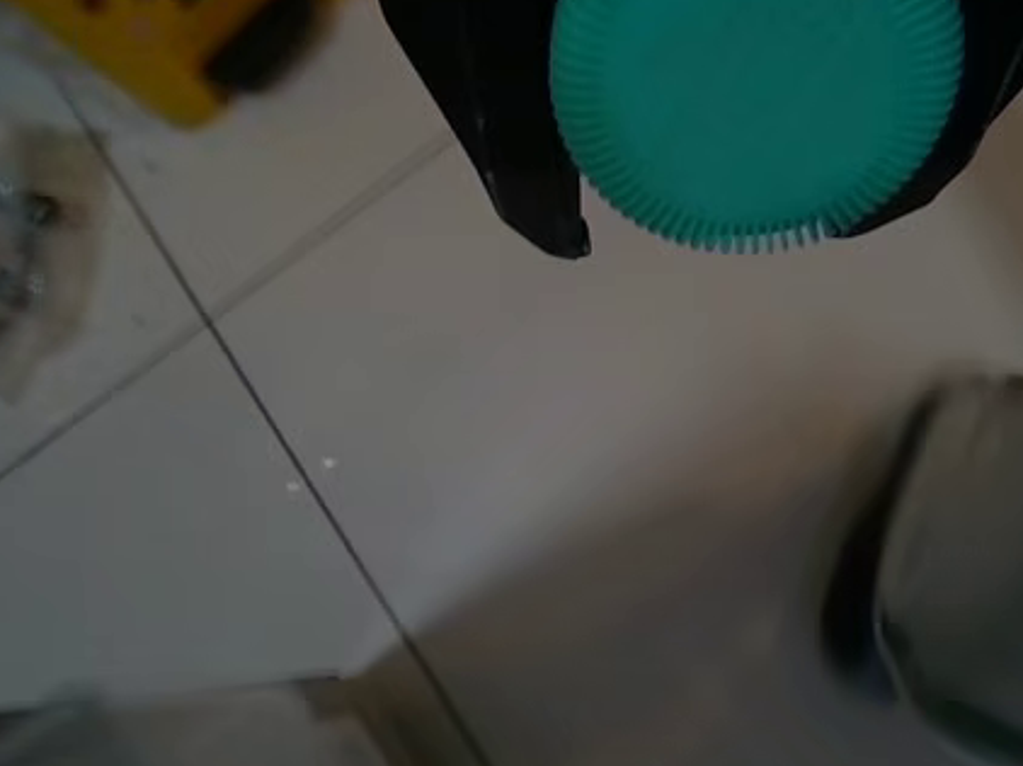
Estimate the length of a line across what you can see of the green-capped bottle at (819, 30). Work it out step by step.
Real span ≈ 2.8 cm
Opposite edges: (553, 30), (963, 30)
Span in the image = 963 - 553 = 410 px
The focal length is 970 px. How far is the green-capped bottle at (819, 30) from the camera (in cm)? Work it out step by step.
Depth = focal length * real span / span in the image = 970 * 2.8 / 410 = 6.6 cm
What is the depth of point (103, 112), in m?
0.673
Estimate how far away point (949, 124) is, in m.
0.084
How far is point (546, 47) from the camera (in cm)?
7.5
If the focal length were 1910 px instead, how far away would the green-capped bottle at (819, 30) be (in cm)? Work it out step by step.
Depth = focal length * real span / span in the image = 1910 * 2.8 / 410 = 13.0 cm
